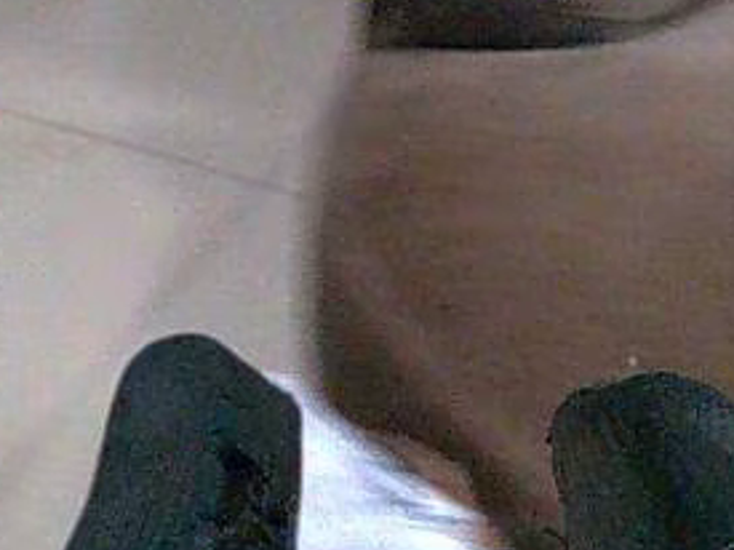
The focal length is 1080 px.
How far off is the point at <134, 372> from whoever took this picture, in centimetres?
9.3

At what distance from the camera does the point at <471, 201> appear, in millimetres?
381

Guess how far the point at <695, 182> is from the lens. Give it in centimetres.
36.4

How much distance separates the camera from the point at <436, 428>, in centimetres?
34.3

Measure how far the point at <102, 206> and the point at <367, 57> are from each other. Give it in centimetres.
52.7

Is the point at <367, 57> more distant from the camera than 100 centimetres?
No.

